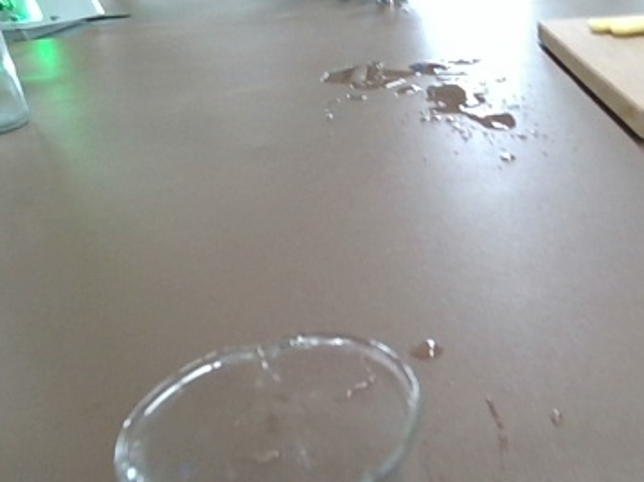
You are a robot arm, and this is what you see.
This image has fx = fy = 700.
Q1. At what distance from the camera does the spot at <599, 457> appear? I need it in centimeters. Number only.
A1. 16.9

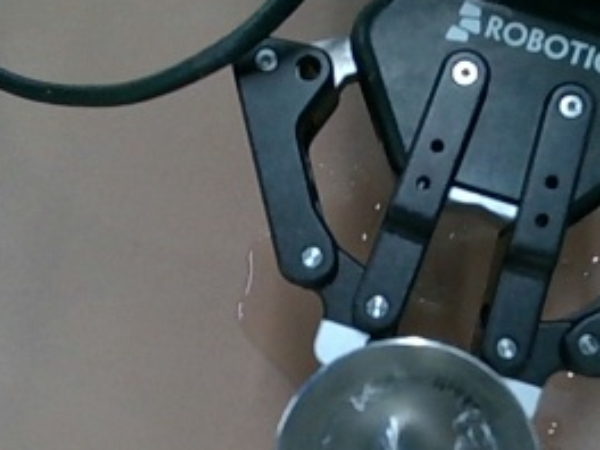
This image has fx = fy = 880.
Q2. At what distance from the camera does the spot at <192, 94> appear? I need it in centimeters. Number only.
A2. 38.1

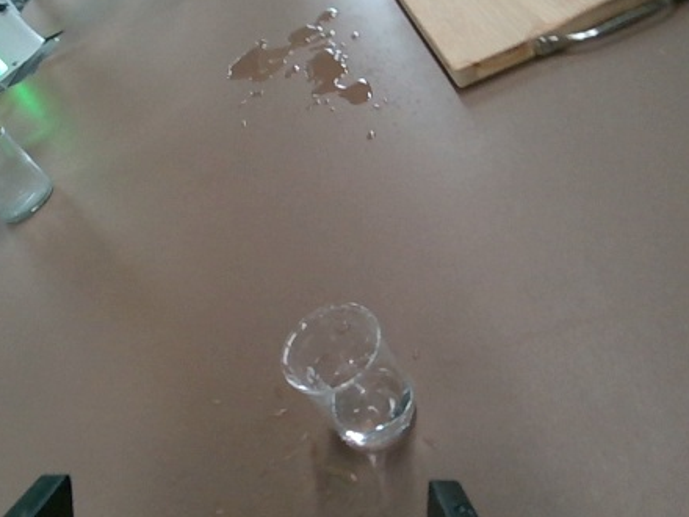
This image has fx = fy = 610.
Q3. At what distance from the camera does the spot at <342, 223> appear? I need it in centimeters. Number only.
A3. 42.3

